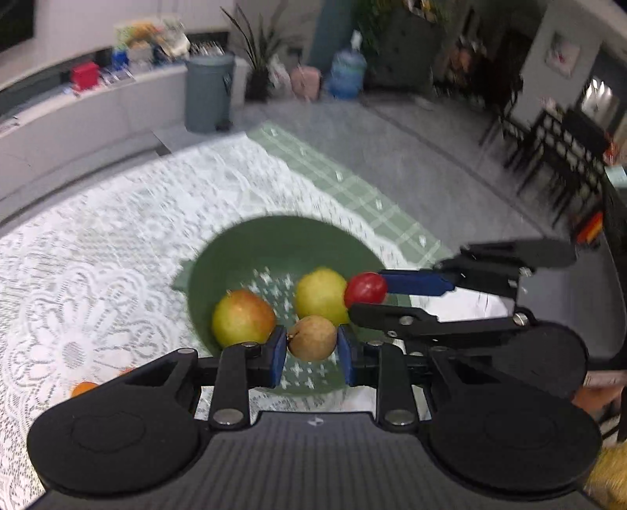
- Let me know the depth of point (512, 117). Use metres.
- Somewhere near 2.19 m.
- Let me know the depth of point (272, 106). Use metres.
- Somewhere near 1.73 m.
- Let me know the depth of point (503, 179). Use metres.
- Somewhere near 1.98 m.
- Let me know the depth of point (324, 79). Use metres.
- Somewhere near 2.14 m.
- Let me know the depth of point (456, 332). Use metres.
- Somewhere near 0.13 m.
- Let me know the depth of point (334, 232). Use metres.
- Somewhere near 0.33 m.
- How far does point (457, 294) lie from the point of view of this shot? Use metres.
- The depth is 0.42 m.
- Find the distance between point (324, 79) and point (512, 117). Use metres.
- Somewhere around 1.92 m.
